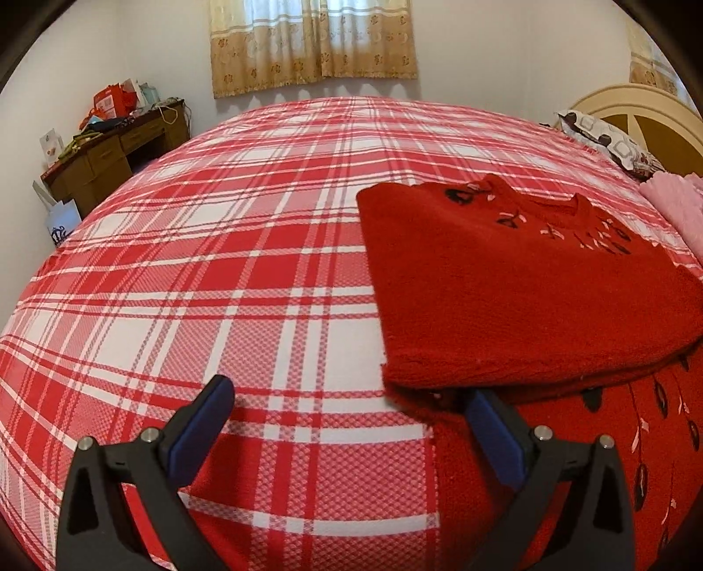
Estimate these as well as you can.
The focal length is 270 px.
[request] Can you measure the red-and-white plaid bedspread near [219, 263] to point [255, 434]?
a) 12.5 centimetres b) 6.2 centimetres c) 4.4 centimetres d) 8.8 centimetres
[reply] a
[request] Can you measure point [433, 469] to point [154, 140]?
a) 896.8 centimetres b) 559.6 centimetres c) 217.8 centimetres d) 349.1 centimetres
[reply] c
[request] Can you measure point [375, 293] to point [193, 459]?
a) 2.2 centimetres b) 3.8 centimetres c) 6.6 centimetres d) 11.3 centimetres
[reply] d
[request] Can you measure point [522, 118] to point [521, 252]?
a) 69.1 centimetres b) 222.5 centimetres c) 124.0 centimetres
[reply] b
